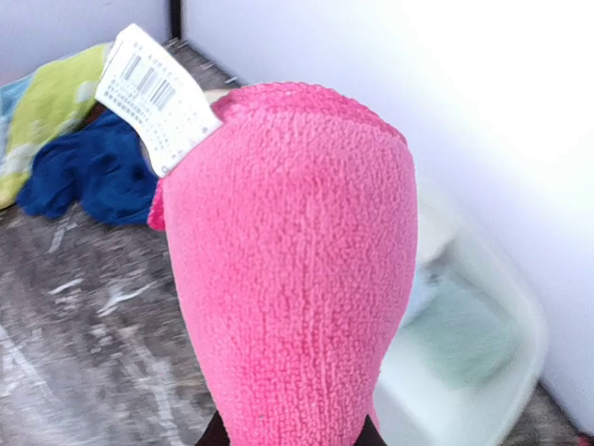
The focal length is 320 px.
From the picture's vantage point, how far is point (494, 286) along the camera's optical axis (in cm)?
31.8

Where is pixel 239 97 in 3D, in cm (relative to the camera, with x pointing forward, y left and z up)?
(6.6, 1.2, 2.7)

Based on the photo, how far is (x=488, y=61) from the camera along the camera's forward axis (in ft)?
0.85

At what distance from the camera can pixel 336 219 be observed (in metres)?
0.06

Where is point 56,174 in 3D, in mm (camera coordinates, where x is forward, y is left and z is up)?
(327, 305, 63)

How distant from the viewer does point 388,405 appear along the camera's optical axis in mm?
290

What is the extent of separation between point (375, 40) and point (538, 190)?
0.26 m

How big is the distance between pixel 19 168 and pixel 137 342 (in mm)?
312

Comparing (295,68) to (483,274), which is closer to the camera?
(483,274)

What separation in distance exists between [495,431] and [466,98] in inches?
13.96

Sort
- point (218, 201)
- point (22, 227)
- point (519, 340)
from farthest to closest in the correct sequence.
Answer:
point (22, 227) > point (519, 340) > point (218, 201)

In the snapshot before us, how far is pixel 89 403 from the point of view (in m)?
0.24

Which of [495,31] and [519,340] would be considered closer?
[495,31]

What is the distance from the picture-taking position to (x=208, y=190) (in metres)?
0.06

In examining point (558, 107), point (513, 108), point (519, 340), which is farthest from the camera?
point (519, 340)

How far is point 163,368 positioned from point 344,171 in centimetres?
30.3

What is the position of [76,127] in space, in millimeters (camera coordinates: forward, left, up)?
(384, 326, 143)

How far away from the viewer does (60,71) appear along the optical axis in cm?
37.6

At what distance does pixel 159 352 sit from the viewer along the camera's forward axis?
0.29m

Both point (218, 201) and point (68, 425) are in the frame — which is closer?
point (218, 201)

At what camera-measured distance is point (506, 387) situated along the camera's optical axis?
0.28 metres

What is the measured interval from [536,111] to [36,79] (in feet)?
2.30

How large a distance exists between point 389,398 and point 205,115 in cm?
33.2
